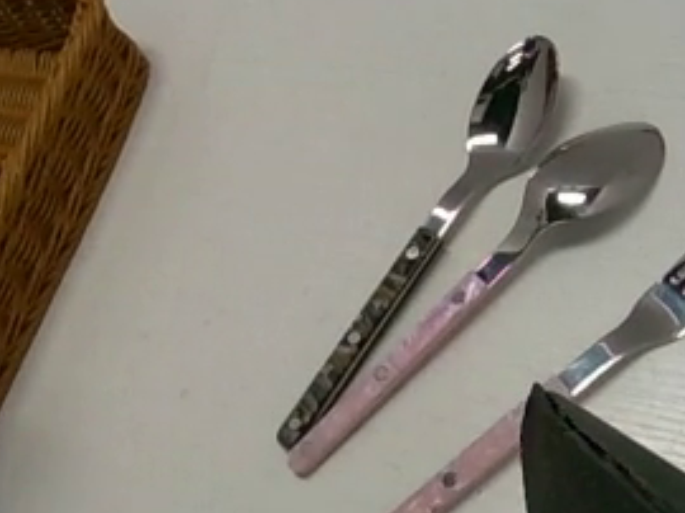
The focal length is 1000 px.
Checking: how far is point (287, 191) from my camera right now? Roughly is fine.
About 511 millimeters from the camera.
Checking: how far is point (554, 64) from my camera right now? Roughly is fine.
About 441 millimeters from the camera.
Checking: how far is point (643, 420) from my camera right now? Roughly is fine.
About 373 millimeters from the camera.
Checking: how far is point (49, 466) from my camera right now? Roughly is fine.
About 504 millimeters from the camera.
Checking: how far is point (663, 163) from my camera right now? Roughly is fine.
About 416 millimeters from the camera.
